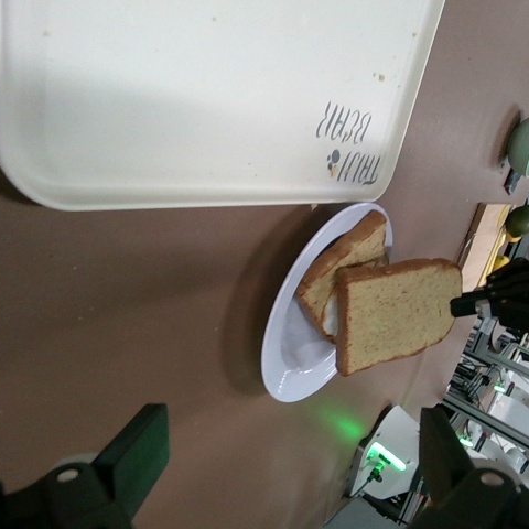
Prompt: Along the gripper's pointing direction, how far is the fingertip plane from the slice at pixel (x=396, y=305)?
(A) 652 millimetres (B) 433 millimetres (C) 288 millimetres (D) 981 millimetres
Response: (C) 288 millimetres

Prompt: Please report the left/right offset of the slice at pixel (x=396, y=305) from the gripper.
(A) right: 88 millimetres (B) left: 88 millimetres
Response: (A) right: 88 millimetres

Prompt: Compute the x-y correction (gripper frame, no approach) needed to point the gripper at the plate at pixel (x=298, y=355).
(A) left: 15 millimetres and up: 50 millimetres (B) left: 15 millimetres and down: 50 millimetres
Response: (B) left: 15 millimetres and down: 50 millimetres

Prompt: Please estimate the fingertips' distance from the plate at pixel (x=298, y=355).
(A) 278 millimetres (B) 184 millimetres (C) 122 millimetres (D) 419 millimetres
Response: (A) 278 millimetres

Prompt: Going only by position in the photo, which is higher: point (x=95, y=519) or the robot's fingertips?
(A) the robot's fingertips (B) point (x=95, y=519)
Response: (A) the robot's fingertips

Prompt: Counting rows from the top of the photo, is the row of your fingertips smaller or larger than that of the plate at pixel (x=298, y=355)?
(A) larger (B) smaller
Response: (A) larger

